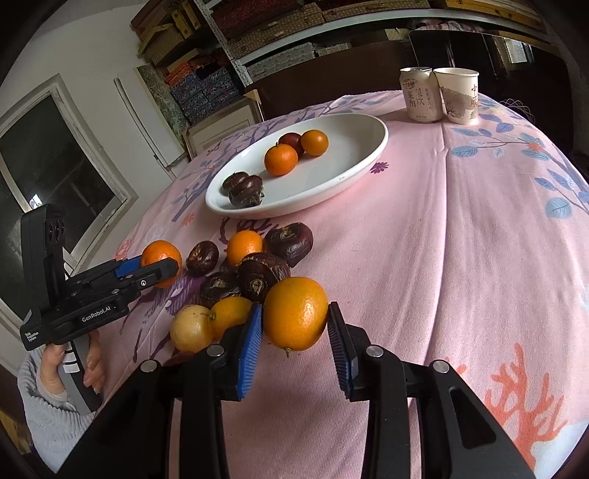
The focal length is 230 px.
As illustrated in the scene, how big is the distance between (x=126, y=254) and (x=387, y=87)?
119.1cm

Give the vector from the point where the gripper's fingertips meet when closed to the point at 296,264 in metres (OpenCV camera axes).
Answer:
(-0.001, -0.026, 0.061)

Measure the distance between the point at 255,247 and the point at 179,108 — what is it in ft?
5.678

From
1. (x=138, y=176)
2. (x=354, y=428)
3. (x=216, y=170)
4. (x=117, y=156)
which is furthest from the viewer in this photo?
(x=138, y=176)

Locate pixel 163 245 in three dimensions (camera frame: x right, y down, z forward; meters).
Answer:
(-0.129, -0.006, 0.193)

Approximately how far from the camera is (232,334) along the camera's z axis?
0.089 meters

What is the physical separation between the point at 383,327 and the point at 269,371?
79 mm

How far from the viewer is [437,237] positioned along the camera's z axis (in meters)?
0.148

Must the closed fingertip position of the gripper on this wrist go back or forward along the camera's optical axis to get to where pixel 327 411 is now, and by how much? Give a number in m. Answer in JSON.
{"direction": "back", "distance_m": 0.026}

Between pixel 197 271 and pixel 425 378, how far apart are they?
0.733 feet

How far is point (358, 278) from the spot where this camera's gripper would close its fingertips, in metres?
0.054

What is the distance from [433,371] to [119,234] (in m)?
1.459

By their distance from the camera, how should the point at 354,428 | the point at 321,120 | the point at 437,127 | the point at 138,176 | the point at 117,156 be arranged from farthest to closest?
1. the point at 138,176
2. the point at 117,156
3. the point at 321,120
4. the point at 437,127
5. the point at 354,428

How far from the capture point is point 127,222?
3.555 ft

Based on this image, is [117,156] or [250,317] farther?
[117,156]

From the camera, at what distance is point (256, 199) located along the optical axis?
0.833 ft

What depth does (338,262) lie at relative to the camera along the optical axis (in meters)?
0.174

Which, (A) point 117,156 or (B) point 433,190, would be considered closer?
(B) point 433,190

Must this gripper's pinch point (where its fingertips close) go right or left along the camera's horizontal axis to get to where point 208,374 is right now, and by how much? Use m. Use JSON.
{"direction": "left", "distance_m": 0.030}

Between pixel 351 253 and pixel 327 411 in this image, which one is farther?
pixel 351 253

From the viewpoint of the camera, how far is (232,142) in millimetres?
571

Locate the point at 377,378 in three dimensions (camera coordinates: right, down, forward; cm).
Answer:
(2.7, 4.2, 6.3)

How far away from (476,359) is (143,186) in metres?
1.605

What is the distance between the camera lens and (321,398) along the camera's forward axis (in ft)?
0.362

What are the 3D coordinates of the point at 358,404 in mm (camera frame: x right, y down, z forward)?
(34, 83, 100)

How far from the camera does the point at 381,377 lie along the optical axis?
0.060 metres

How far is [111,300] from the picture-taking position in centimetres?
11.9
